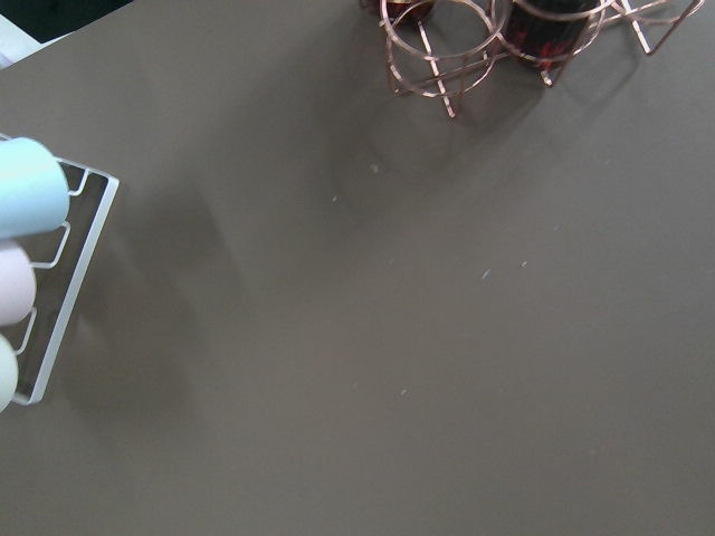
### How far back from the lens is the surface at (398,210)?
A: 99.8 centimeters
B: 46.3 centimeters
B

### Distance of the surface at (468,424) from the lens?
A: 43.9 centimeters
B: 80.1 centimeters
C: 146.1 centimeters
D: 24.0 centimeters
A

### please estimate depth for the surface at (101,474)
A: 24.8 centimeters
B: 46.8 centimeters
B

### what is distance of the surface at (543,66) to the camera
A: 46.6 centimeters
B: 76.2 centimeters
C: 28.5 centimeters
A

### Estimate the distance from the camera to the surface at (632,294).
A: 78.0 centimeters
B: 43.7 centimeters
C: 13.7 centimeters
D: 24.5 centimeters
B

